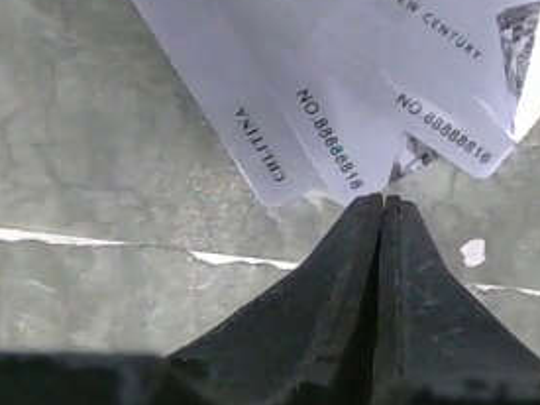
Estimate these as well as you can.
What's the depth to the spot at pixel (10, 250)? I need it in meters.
roughly 0.186 meters
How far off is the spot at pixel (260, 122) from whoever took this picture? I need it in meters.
roughly 0.174 meters
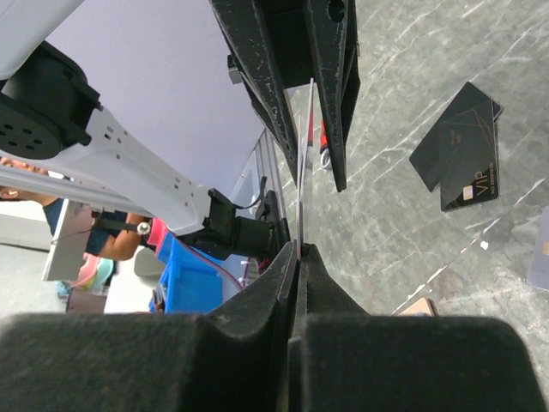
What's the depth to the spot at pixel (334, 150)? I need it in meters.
roughly 0.174 meters
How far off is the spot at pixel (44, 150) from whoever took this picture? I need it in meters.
roughly 0.377 meters
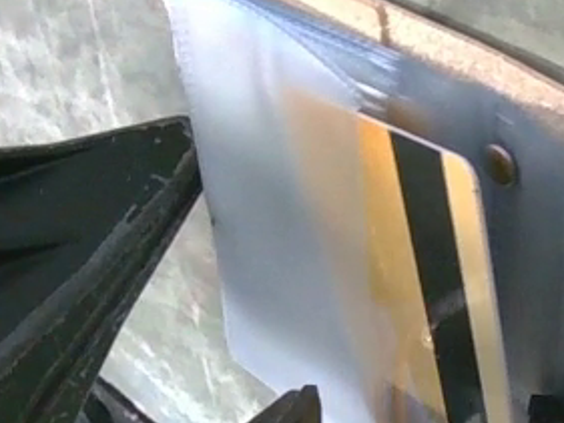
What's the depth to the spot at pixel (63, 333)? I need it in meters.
roughly 0.167 meters
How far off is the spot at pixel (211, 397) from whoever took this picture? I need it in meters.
roughly 0.291 meters
